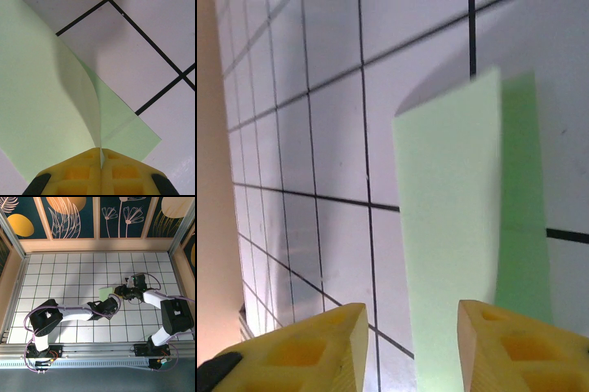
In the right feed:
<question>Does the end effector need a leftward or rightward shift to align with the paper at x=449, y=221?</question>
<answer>right</answer>
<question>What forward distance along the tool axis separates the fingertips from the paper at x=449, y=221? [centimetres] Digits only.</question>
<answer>8.5</answer>
